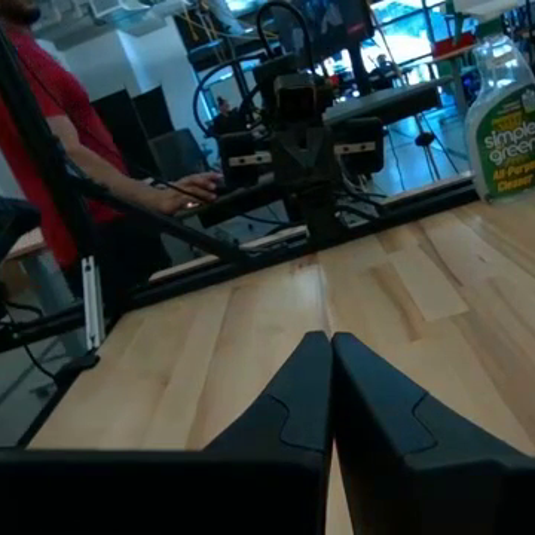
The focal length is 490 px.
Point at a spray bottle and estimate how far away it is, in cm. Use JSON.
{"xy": [506, 125], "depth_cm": 64.6}
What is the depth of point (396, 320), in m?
0.48
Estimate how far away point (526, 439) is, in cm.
29.9
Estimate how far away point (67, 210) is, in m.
0.74
